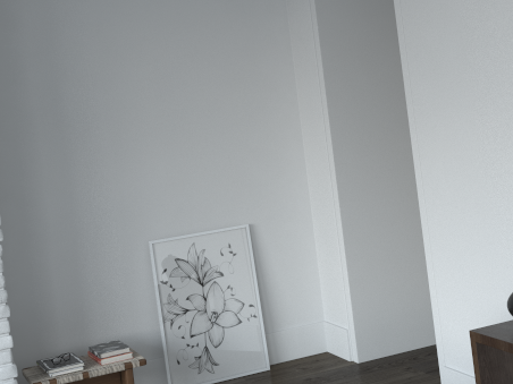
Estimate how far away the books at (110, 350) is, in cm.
551.9
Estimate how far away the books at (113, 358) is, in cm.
551.1
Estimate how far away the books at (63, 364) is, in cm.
539.0
